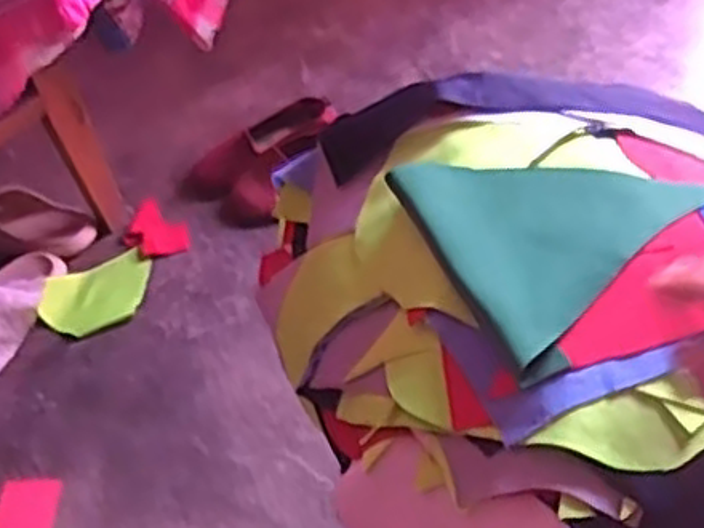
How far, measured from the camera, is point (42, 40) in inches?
36.48

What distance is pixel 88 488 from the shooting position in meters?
1.016

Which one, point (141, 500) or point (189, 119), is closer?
point (141, 500)

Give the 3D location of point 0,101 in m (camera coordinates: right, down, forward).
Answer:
(-0.330, -0.153, 0.937)

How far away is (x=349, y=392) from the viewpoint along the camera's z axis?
560mm

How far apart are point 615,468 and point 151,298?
0.813 metres

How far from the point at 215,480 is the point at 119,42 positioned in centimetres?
48.8

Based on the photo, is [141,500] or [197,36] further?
[197,36]

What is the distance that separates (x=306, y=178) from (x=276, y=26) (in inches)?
36.26

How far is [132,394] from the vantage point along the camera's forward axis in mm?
1093

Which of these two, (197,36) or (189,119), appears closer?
(197,36)

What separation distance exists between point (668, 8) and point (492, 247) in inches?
44.46

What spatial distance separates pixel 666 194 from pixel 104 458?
0.702 m

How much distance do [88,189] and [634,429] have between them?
2.914ft

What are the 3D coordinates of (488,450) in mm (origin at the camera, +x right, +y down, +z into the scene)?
(69, 93, 490)

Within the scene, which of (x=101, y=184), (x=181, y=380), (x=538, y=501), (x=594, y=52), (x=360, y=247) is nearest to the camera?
(x=538, y=501)

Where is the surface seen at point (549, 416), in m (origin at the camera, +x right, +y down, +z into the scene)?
(0.097, 0.075, 0.479)

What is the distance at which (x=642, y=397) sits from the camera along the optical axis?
479 millimetres

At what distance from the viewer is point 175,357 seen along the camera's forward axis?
44.24 inches

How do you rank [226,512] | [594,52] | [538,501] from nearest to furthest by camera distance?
[538,501], [226,512], [594,52]

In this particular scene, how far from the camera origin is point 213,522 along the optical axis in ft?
3.212

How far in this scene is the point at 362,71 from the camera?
143.4cm

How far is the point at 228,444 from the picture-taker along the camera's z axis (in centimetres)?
103.7
